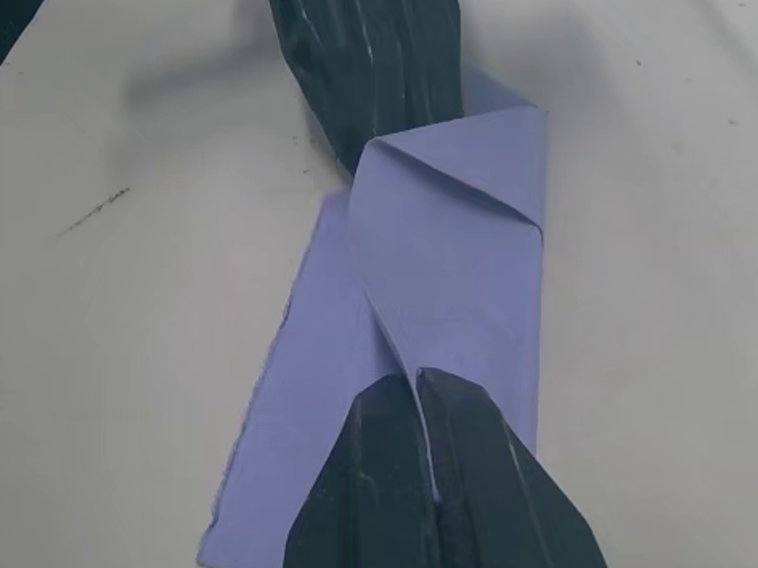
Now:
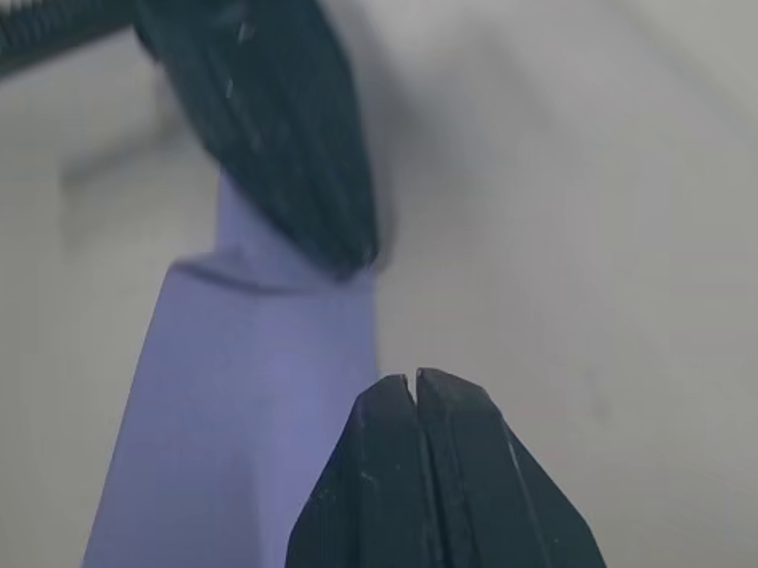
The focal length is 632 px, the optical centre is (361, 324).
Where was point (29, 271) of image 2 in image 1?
[149, 131]
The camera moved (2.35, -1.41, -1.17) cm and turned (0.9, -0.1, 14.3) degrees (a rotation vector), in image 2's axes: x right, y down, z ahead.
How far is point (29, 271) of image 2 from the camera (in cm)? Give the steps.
In image 1: (149, 131)
Lens distortion: small
Without the rotation = (149, 131) rotated by (-0.9, 0.1, -14.3) degrees = (111, 200)
Parallax in x = 111 - 29 = 82 px
Pixels from centre = 111 - 361 = -250 px
Depth = (focal length × move right - pixels from centre × move ahead) / parallax = (632 × 2.35 - (-250) × (-1.17)) / 82 = (1485.2 - 292.5) / 82 = 1192.7 / 82 = 14.5 cm
